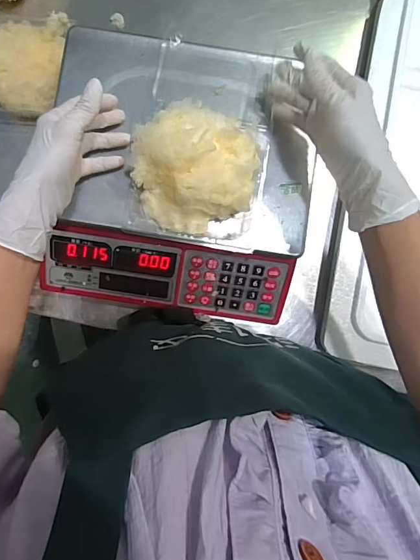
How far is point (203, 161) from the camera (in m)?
0.335
